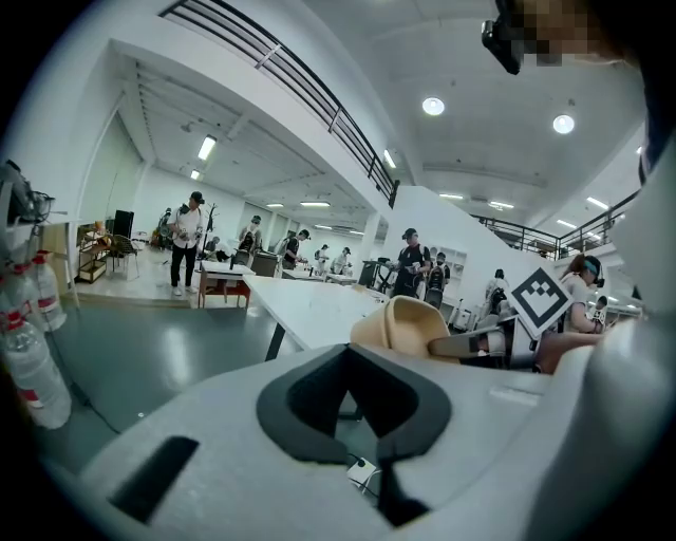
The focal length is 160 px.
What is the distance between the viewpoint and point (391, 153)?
17.248 feet

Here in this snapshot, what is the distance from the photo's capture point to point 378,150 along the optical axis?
12.449 ft

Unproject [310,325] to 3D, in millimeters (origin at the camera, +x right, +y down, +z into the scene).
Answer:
(-87, 158, 424)

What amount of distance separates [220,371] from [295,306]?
1080mm

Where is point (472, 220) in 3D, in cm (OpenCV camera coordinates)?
(341.5, -127.0, 337.5)

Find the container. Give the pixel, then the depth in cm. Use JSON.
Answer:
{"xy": [407, 321], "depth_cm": 22.0}

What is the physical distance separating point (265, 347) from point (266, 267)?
324.0cm

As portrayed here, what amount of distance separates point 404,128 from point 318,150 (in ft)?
12.457

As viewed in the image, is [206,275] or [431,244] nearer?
[206,275]

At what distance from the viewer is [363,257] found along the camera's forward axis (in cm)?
391.1

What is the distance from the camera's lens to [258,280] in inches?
27.37

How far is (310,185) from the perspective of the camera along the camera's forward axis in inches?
141.95

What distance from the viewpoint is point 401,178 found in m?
6.301

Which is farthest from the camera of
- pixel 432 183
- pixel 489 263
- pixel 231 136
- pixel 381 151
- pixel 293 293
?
pixel 432 183

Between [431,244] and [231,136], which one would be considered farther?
[431,244]

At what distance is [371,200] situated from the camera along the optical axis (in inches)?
139.26

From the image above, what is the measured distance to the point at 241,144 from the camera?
2383mm

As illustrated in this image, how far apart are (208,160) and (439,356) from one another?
5.402m
